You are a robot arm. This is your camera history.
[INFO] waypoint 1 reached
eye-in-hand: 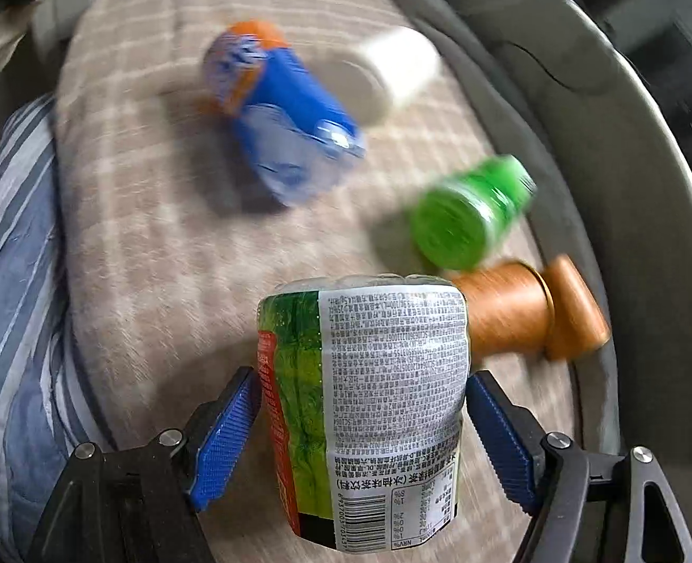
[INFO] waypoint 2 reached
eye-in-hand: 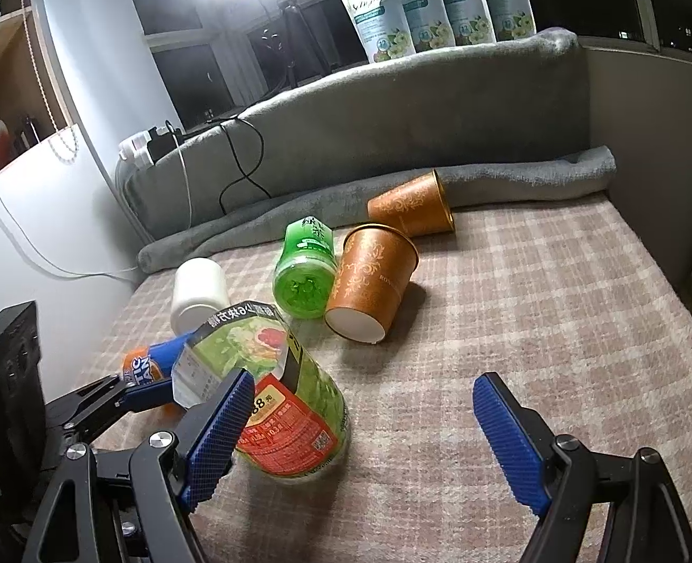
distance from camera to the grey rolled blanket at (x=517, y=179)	331 mm.
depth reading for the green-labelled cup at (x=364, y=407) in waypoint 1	91 mm.
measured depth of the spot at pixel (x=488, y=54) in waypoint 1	322 mm.
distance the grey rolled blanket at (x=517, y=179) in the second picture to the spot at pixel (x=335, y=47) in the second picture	1013 mm.
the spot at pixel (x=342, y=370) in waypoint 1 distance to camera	92 mm.
